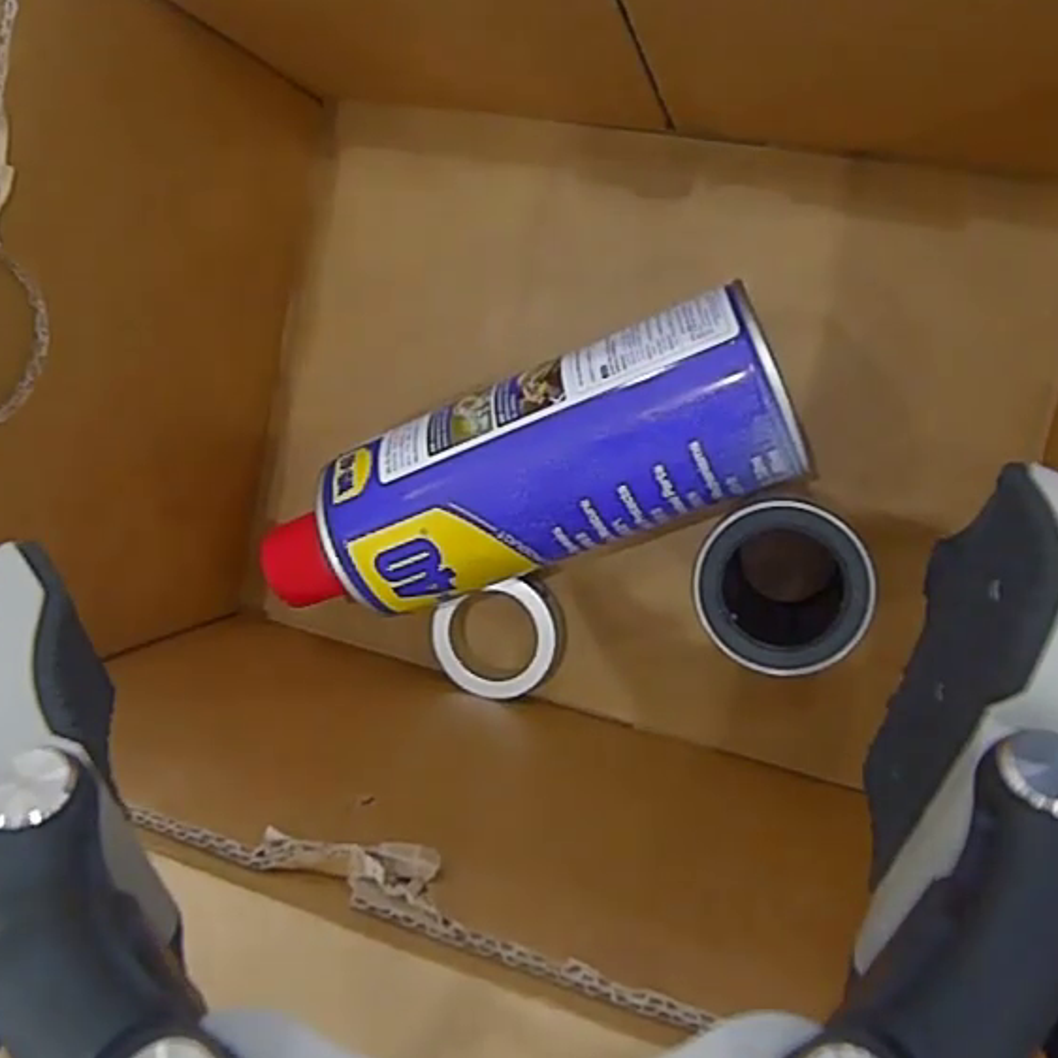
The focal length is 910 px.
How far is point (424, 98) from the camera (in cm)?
33.9
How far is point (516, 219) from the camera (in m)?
0.343
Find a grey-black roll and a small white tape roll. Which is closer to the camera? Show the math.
Grey-black roll: at (780, 584), depth ≈ 28.3 cm
Small white tape roll: at (499, 641), depth ≈ 35.6 cm
Compare the depths: 28.3 < 35.6
Closer to the camera: grey-black roll
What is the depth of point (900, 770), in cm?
9.1
